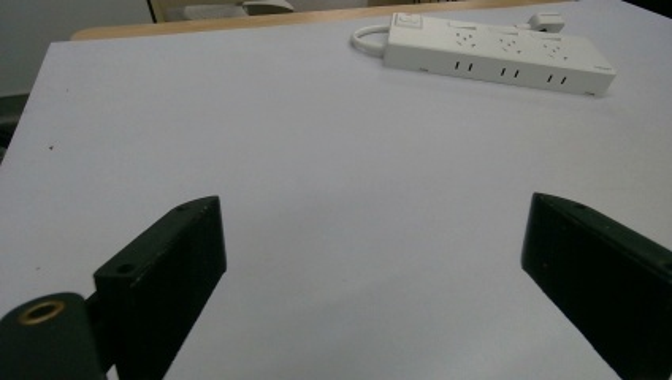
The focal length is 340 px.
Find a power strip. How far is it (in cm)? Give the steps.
Location: (517, 56)
Opposite edges: (389, 36), (612, 67)
Size in the image = sqrt((612 - 389)**2 + (67 - 36)**2) = 225 px
True size ~ 20.9 cm
Depth = focal length * true size / size in the image = 340 * 20.9 / 225 = 31.6 cm
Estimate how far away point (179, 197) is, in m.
0.207
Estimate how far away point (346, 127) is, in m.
0.268
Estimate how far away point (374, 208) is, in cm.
21.0
